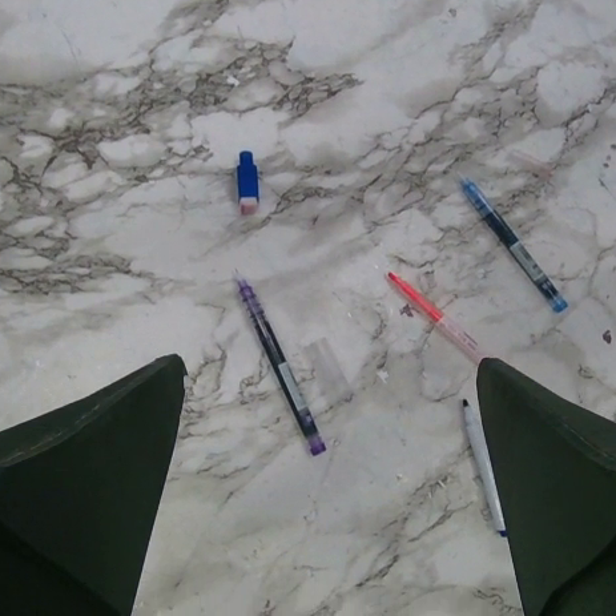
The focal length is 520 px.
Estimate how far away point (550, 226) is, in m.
0.39
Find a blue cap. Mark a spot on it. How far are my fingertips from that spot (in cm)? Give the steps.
Where the fingertips would meet: pixel (330, 369), depth ≈ 14.9 cm
Blue cap: pixel (246, 181), depth ≈ 33.1 cm
Ahead = object depth − fingertip depth = 33.1 − 14.9 = 18.2 cm
Right of the fingertips ≈ -6.1 cm
Down from the fingertips ≈ -9.6 cm
Straight-line distance = √(ahead² + right² + down²) = √(18.2² + (-6.1)² + (-9.6)²) = 21.5 cm
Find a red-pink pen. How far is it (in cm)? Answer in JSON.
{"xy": [437, 317], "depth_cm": 34.5}
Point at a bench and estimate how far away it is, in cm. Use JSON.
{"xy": [563, 57], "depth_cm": 42.2}
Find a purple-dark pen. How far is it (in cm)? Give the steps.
Position in the image: (281, 366)
Edge pixels: (239, 277), (320, 452)
Size in pixels = √((320 − 239)² + (452 − 277)²) = 193 px
Physical size ≈ 11.8 cm
Distance from the camera = focal length × physical size ÷ size in pixels = 520 × 11.8 ÷ 193 = 31.8 cm
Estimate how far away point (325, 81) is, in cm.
37.0
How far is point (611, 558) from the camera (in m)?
0.07
